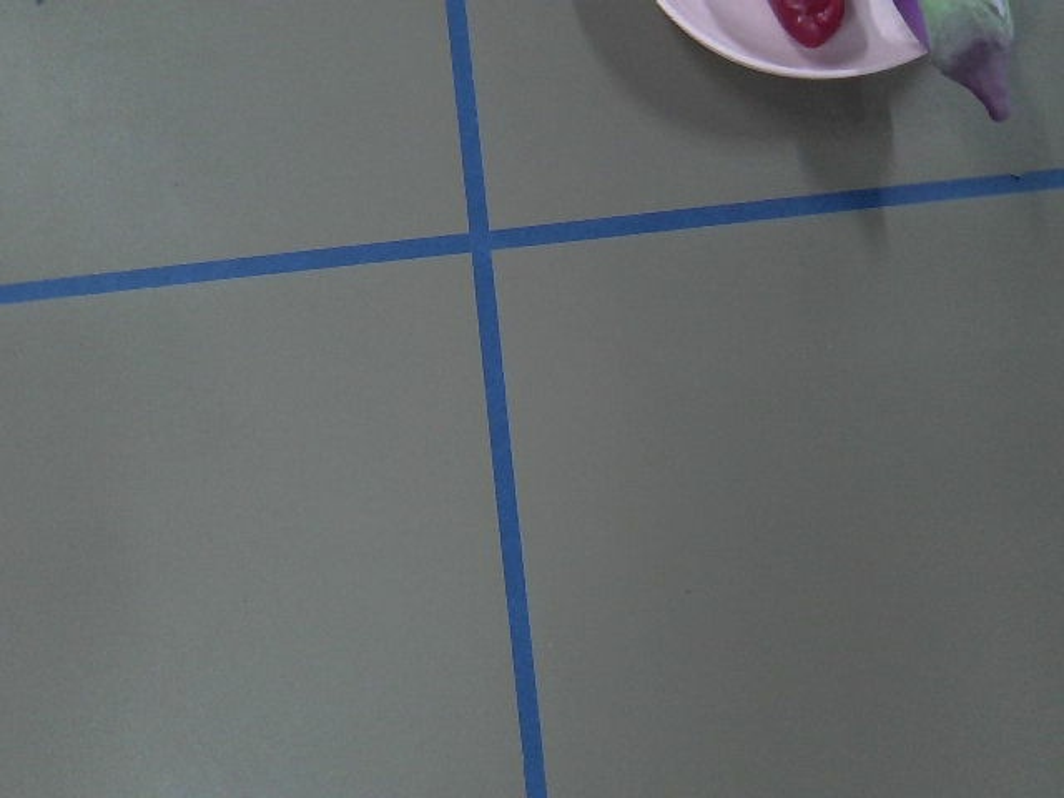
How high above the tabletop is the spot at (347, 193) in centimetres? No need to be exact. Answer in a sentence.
It's 0 cm up.
